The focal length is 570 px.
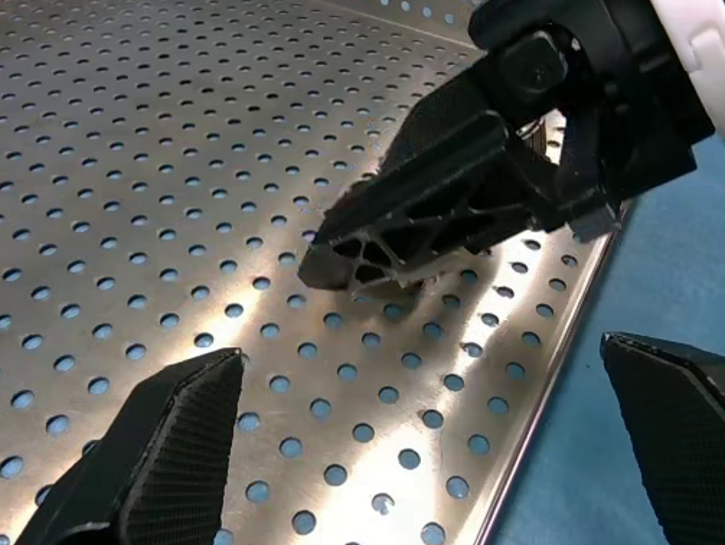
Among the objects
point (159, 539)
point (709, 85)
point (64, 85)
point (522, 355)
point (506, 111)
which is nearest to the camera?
point (159, 539)

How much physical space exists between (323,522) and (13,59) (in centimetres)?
30.1

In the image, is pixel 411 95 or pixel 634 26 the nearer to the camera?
pixel 634 26

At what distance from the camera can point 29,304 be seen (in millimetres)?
200

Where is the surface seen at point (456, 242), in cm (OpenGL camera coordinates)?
(2.5, 0.8, -15.3)

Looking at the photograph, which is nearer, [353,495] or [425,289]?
[353,495]

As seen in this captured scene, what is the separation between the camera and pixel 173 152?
26.4 cm

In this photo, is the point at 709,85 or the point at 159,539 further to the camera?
the point at 709,85

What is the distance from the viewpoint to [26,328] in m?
0.193

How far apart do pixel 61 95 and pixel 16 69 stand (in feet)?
0.129

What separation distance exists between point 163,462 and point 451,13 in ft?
1.120

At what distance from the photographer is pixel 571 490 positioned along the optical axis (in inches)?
6.60

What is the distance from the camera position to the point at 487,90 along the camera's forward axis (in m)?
0.146

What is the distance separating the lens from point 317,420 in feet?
0.578

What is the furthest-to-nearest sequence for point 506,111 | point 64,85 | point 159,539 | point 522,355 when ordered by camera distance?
point 64,85 → point 522,355 → point 506,111 → point 159,539

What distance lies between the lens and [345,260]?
0.177 meters

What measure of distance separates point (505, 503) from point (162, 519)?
0.395 ft

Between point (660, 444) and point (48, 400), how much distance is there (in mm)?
170

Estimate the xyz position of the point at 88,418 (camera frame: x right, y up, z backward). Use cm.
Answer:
(-8.3, -4.5, -17.2)

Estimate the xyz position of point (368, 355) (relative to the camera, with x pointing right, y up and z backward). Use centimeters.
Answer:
(0.2, -2.8, -19.4)

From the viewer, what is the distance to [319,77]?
1.040 ft

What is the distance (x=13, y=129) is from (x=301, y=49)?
0.159 metres

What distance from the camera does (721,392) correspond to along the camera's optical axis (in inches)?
2.85
